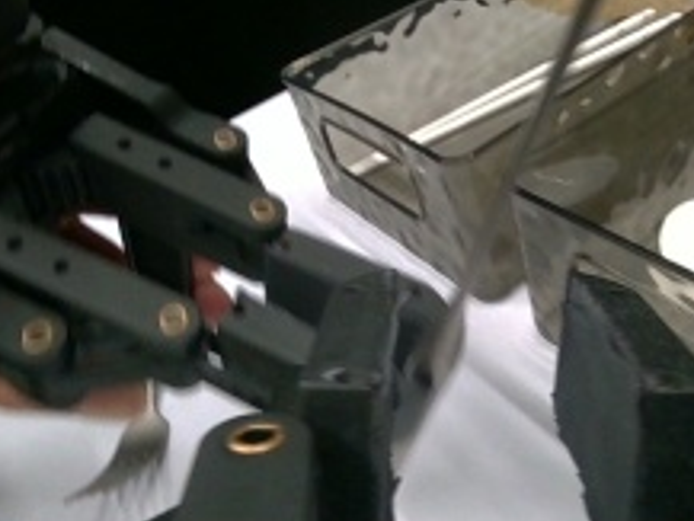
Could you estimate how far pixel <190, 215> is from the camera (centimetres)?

around 16.0 cm

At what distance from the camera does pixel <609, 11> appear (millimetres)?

around 472 mm

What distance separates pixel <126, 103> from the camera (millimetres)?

around 169 mm

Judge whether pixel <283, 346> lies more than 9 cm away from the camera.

yes

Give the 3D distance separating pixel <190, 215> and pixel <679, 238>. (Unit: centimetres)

around 19.5 cm

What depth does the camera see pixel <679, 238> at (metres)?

around 0.263 m

